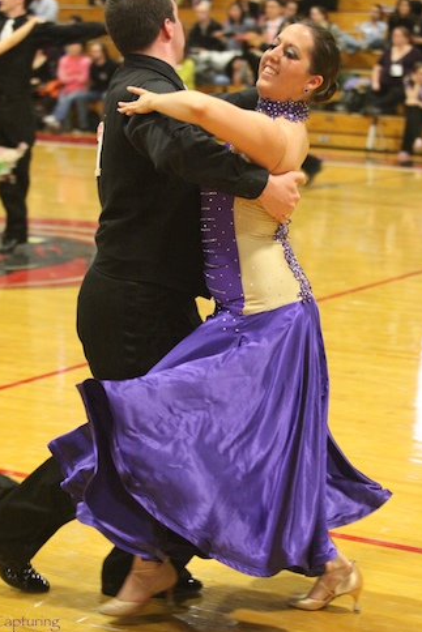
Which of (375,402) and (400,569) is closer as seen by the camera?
(400,569)

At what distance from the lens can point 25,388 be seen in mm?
5730

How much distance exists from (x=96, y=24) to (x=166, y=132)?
490 centimetres

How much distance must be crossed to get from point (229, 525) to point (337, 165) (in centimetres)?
1107

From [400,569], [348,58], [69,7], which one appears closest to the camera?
[400,569]

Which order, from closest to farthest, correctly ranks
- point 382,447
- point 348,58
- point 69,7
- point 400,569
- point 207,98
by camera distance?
point 207,98
point 400,569
point 382,447
point 348,58
point 69,7

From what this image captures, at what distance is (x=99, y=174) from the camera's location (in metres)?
3.48

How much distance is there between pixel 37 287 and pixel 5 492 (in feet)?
13.9

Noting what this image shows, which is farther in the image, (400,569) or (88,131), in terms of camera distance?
(88,131)

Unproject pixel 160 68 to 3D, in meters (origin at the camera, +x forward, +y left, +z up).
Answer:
(3.41, 0.13, 0.65)

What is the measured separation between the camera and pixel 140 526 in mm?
3206

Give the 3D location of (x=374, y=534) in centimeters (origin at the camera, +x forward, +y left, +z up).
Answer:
(411, -51, -69)

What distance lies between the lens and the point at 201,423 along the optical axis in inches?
127

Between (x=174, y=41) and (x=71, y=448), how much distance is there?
43.4 inches

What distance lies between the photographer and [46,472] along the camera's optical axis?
3539mm

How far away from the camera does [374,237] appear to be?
9549mm

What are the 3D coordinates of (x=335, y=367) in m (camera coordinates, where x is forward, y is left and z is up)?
(6.10, -0.58, -0.24)

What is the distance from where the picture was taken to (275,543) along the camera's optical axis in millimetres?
3146

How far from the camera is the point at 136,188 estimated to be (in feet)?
11.1

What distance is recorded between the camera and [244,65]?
51.6 ft

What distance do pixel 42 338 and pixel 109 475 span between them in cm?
349

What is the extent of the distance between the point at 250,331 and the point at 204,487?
1.47 ft

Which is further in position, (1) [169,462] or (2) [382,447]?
(2) [382,447]
